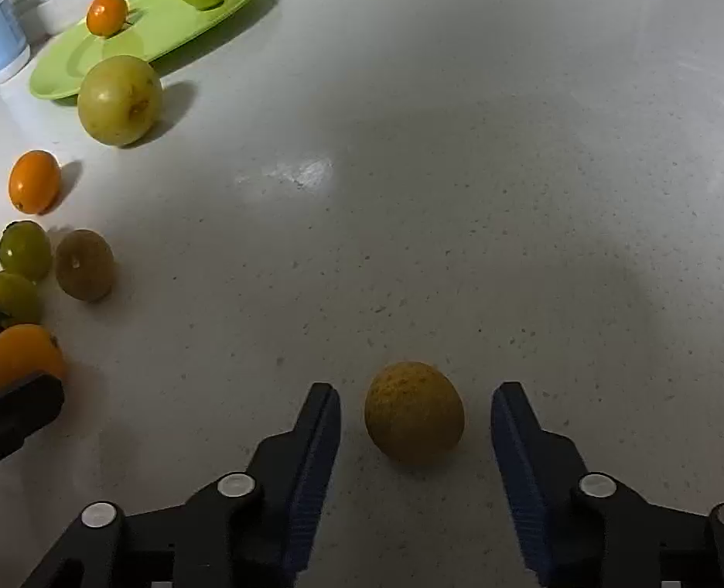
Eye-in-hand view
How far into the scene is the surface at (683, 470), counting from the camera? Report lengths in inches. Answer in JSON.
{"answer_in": 4.3}
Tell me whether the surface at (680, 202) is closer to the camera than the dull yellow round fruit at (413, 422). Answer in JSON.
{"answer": false}
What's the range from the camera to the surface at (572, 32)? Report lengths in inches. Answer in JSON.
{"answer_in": 9.3}
